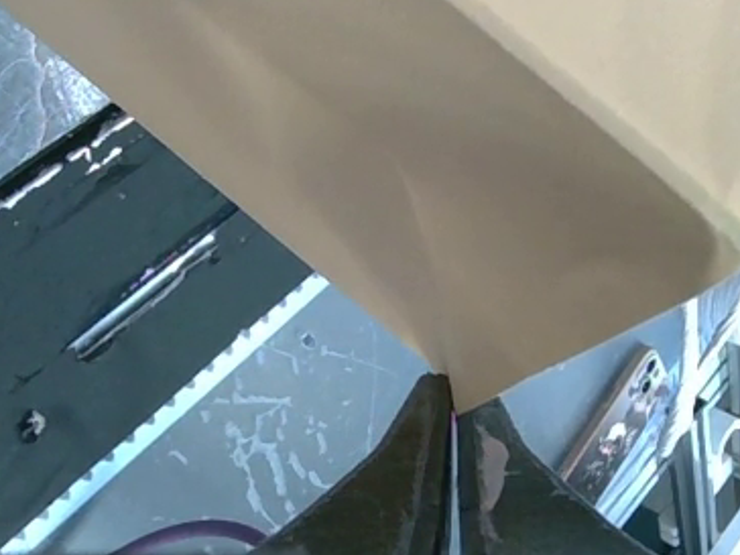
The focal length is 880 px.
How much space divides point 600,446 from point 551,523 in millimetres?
636

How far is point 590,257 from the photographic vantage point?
3.73 inches

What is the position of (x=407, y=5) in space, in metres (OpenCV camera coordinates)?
(0.004, -0.026, 0.085)

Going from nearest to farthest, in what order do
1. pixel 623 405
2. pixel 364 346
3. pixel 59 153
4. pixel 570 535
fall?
pixel 570 535
pixel 59 153
pixel 364 346
pixel 623 405

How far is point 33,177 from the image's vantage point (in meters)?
0.319

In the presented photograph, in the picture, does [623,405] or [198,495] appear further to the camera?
[623,405]

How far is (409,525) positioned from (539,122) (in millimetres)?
41

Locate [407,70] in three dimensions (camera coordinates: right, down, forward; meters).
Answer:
(0.004, -0.022, 0.092)

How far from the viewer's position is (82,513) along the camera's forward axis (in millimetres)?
382

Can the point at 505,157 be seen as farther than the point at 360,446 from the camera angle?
No

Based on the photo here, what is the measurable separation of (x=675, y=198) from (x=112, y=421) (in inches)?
12.81

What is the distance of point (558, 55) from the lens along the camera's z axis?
0.082 meters

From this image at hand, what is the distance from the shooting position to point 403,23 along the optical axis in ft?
0.286

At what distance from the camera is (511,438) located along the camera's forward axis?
107 millimetres

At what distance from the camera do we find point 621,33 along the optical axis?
8.3cm

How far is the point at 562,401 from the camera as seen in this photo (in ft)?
2.071

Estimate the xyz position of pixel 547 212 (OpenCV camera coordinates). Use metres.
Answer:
(0.020, -0.007, 0.094)

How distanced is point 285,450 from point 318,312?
0.243 ft

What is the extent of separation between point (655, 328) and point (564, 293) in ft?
2.027

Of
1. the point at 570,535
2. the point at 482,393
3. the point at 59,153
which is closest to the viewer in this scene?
the point at 570,535

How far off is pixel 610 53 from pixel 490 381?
0.183 feet

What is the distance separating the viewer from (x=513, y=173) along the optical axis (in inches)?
3.69

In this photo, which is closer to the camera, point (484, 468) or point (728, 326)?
point (484, 468)
